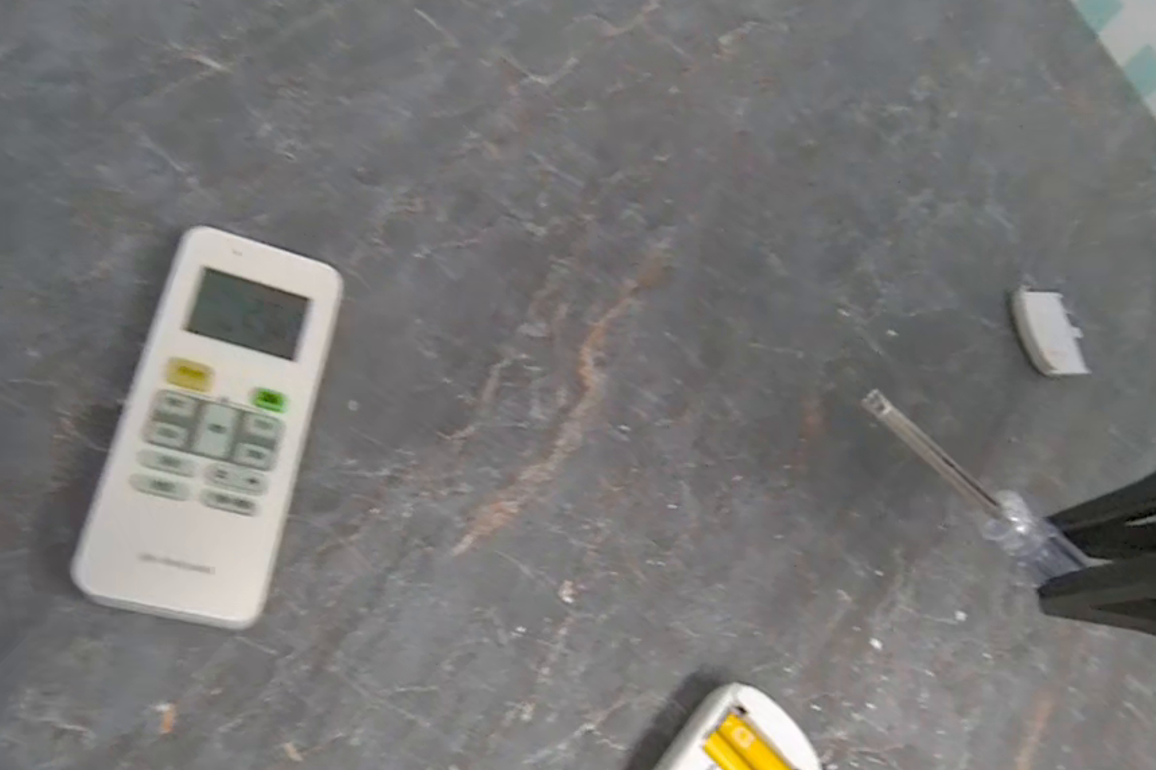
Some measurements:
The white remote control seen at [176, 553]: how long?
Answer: 5.1 in, roughly.
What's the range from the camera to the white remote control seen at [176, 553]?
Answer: I'd estimate 11.3 in.
